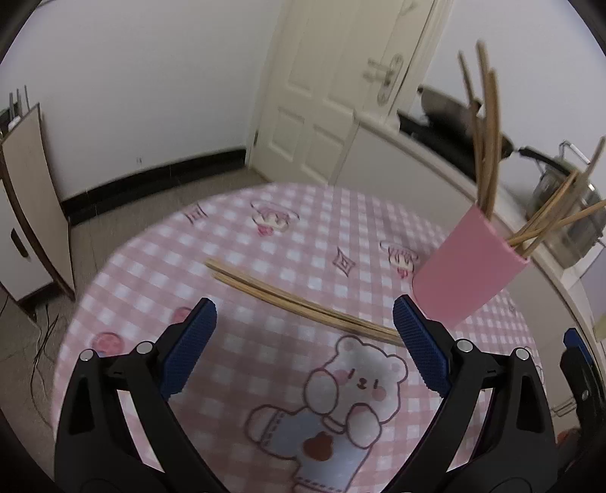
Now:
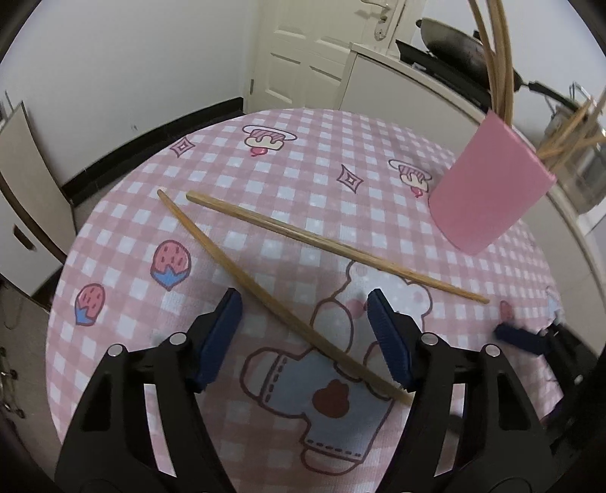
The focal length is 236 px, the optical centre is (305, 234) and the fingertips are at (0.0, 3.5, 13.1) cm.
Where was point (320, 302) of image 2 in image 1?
[313, 371]
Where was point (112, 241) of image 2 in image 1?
[129, 297]
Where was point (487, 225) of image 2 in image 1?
[465, 303]
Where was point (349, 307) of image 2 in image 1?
[336, 376]
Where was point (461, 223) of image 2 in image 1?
[440, 302]
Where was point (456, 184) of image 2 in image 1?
[440, 265]
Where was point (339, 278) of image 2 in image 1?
[329, 352]
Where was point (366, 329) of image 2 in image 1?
[350, 393]
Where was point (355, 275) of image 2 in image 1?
[342, 350]
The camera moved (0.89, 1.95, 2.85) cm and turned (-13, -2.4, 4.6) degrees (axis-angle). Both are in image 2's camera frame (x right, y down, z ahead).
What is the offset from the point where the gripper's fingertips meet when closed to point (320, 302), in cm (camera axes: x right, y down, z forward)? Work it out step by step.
In image 1: (313, 371)
Lens distortion: significant, but it mostly cancels in the depth
With the camera's turn undone = (313, 371) rotated by (13, 2.4, -4.6) degrees = (330, 306)
Disparity in x = 330 - 320 = 10 px
Pixels from centre = 330 - 305 = 25 px
Depth = (focal length × move right - pixels from centre × move ahead) / disparity = (236 × 0.89 - 25 × 2.85) / 10 = (210.04 - 71.25) / 10 = 138.79 / 10 = 13.9 cm
Right of the camera = (x - centre x) × depth / focal length = (320 - 305) × 13.9 / 236 = 0.9 cm
Down from the camera = (y - centre y) × depth / focal length = (302 - 234) × 13.9 / 236 = 4.0 cm
Offset = (right, down, depth) - fingertips = (0.9, 4.0, 13.9) - (0.0, 3.5, 13.1) = (0.9, 0.5, 0.8) cm
Would closing now pinch that exact spot? maybe
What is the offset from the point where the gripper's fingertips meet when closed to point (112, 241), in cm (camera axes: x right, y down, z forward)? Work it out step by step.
In image 1: (129, 297)
Lens distortion: too large to triangulate
Depth by eye ≈ 11.8 cm
Right of the camera ≈ -12.9 cm
Down from the camera ≈ 0.4 cm
Offset = (right, down, depth) - fingertips = (-12.9, 0.4, 11.8) - (0.0, 3.5, 13.1) = (-12.9, -3.1, -1.3) cm
Would closing now pinch that exact spot? no
